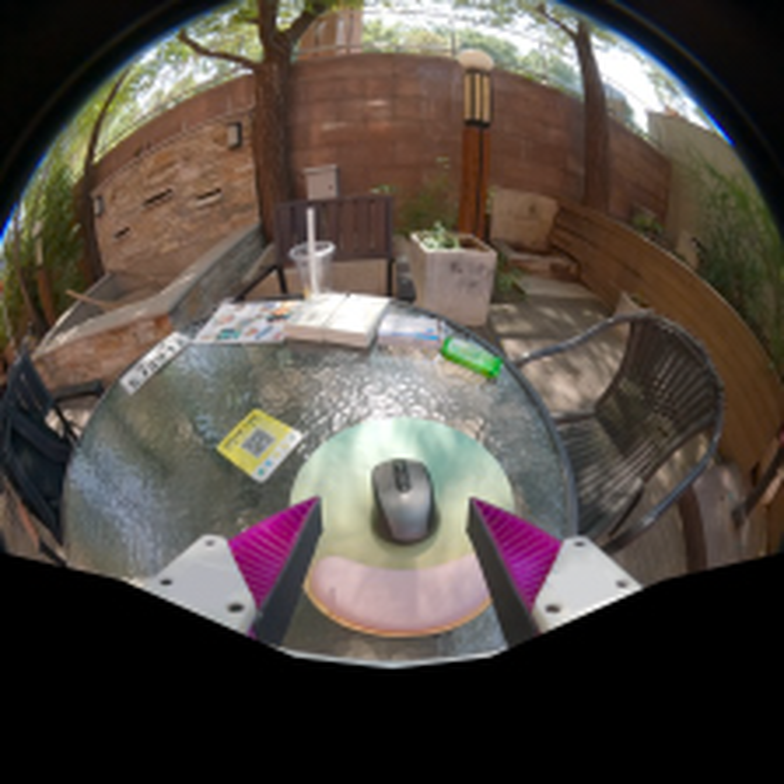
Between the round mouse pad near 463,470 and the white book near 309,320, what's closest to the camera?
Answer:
The round mouse pad.
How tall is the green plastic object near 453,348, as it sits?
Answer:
17 mm.
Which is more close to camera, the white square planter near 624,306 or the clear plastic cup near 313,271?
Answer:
The clear plastic cup.
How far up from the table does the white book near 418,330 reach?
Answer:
20 mm.
